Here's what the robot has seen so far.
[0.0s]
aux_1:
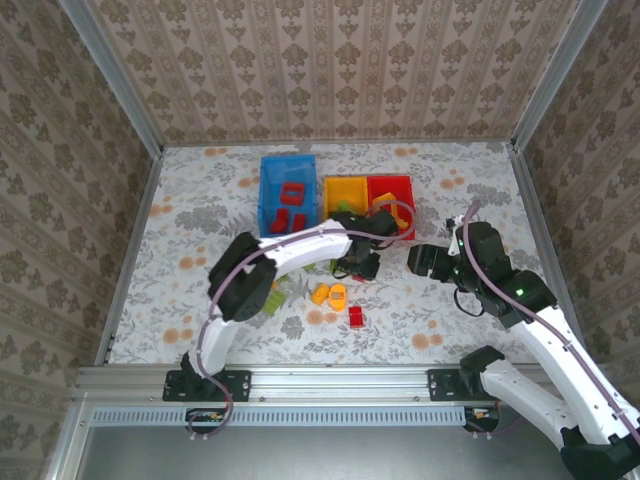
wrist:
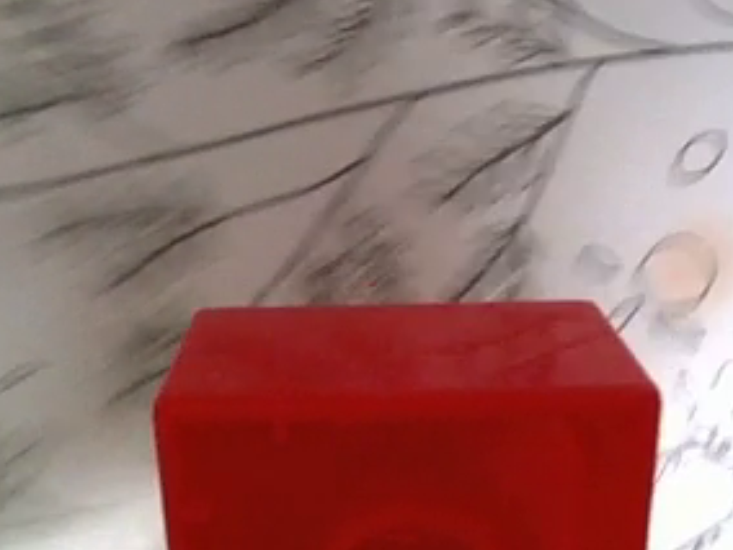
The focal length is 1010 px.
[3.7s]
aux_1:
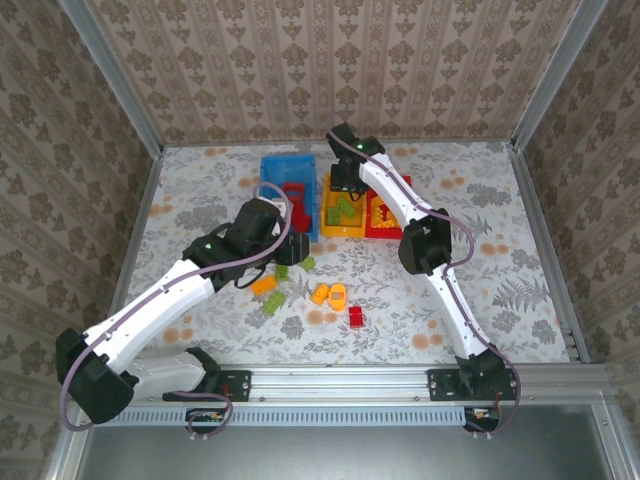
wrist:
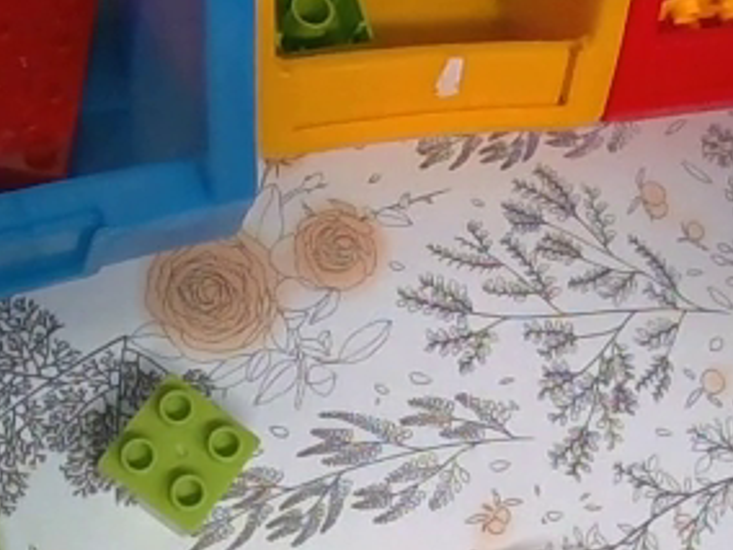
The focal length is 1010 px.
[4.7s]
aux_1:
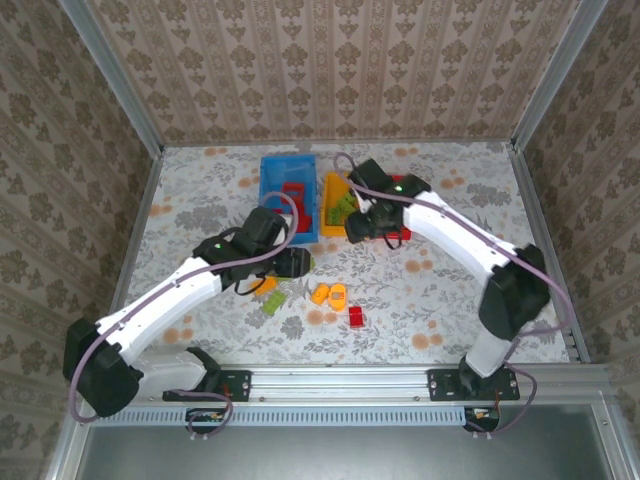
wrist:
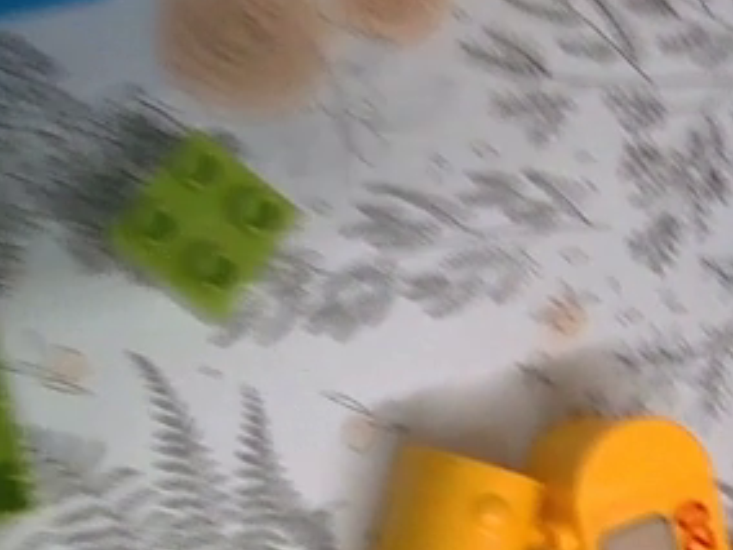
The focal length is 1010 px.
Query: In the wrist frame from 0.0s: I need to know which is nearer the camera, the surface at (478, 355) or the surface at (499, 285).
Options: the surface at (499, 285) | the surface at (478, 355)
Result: the surface at (478, 355)
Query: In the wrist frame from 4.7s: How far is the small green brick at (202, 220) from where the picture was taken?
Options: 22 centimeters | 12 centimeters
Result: 22 centimeters
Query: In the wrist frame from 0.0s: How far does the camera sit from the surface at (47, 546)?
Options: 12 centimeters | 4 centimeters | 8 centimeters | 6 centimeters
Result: 12 centimeters
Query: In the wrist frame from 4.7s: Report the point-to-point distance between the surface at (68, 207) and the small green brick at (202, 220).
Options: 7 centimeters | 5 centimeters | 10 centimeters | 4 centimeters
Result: 4 centimeters
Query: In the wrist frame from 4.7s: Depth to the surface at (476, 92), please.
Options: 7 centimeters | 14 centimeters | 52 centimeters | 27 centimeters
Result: 27 centimeters
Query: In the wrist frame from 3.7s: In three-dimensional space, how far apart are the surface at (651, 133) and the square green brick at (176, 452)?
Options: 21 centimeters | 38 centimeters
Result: 21 centimeters
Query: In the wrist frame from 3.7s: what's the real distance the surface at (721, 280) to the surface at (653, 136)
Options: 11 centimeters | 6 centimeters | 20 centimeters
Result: 6 centimeters
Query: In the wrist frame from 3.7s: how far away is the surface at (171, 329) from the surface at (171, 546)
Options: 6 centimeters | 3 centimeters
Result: 6 centimeters
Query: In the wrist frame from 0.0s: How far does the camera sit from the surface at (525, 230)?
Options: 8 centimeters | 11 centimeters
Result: 11 centimeters
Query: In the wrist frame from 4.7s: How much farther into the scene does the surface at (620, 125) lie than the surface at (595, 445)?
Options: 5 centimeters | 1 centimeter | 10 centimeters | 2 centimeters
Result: 5 centimeters
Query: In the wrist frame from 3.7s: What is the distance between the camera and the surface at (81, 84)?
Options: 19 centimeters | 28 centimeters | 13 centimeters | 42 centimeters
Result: 28 centimeters
